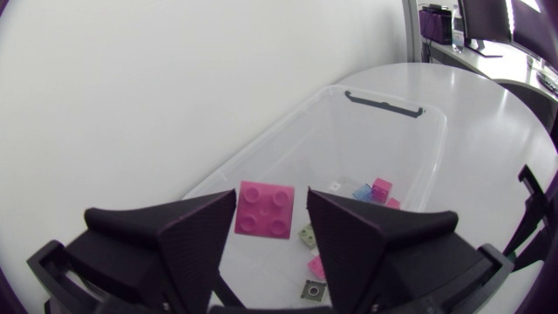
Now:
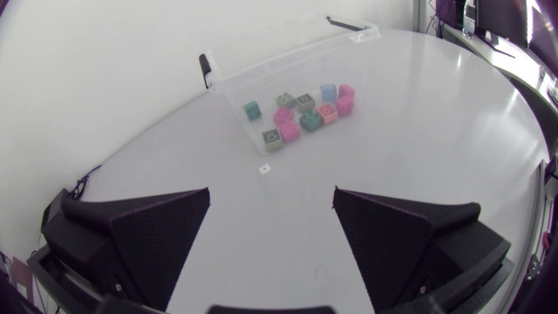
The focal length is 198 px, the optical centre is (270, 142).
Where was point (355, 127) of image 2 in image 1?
hidden
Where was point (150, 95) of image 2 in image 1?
[126, 200]
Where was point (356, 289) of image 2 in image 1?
out of view
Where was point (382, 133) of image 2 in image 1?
hidden
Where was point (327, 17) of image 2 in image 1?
[346, 91]
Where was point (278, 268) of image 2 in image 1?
out of view
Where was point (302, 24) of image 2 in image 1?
[315, 106]
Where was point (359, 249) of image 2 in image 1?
on the gripper
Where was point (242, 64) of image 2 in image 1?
hidden
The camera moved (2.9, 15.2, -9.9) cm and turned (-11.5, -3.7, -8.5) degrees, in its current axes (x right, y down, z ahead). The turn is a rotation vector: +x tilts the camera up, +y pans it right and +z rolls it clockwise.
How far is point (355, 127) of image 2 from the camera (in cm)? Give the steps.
Same point in image 1: hidden, so can't triangulate
Estimated depth ≈ 35.3 cm
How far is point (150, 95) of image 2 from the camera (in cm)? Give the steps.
Same point in image 1: (126, 200)
Lens distortion: too large to triangulate
Estimated depth ≈ 50.4 cm
